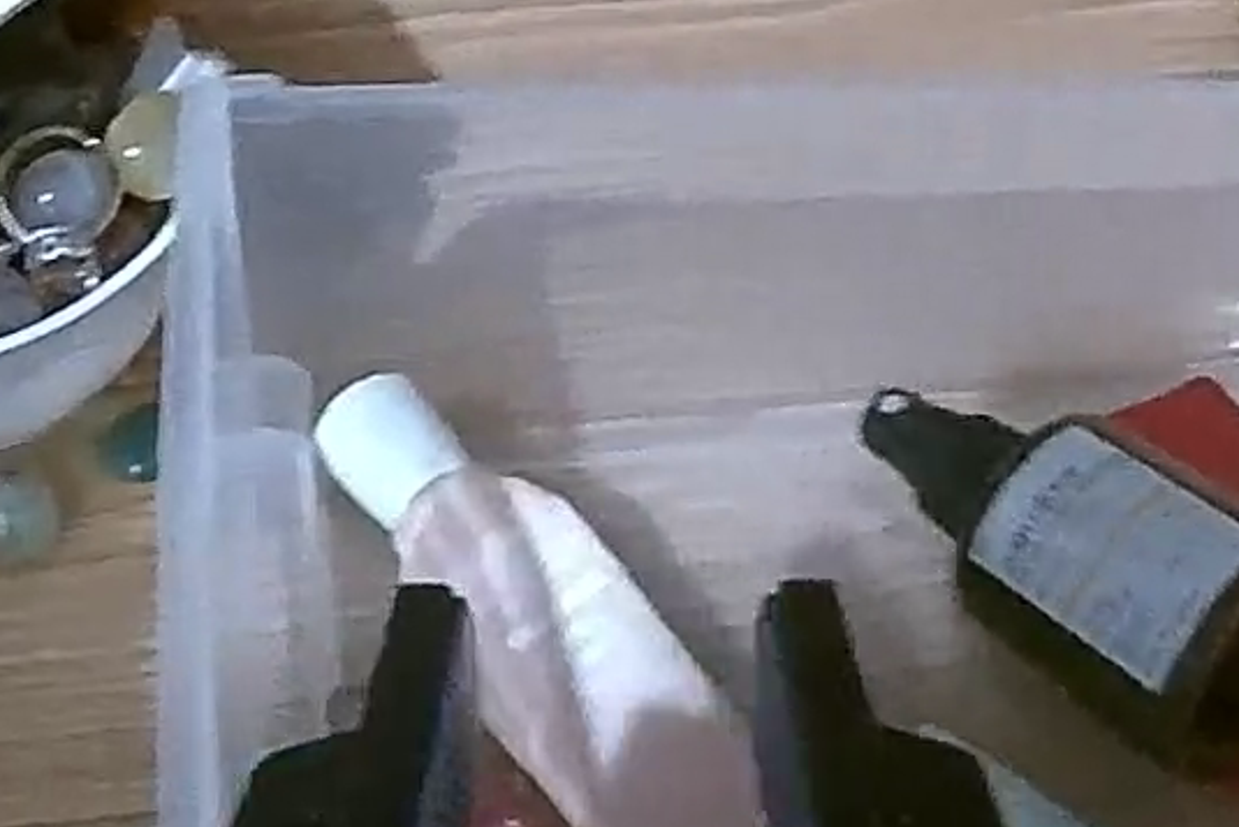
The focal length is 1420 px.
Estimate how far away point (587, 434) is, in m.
0.264
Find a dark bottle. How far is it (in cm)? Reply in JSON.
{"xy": [1182, 608], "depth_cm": 18.6}
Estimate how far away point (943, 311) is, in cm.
27.0
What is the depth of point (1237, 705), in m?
0.190
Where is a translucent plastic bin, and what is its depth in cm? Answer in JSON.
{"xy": [654, 304], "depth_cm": 25.3}
